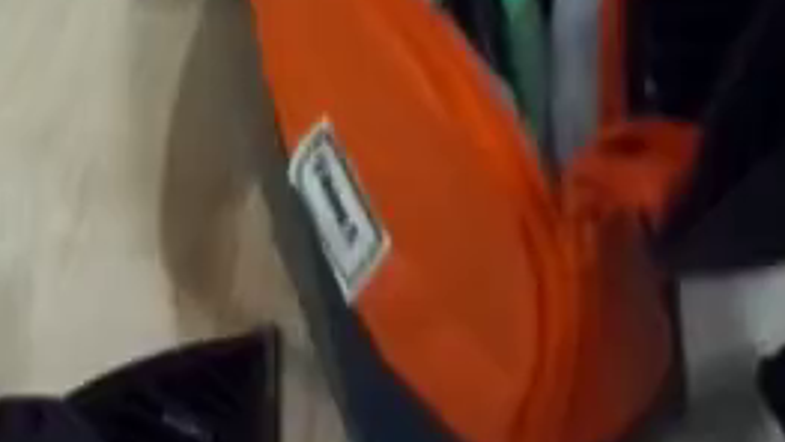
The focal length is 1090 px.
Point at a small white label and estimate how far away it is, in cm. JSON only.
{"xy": [353, 240], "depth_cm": 23.7}
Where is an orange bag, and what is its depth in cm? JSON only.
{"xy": [482, 282], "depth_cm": 20.7}
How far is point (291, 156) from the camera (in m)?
0.25
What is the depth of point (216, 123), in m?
0.30
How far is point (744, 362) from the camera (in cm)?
28.1
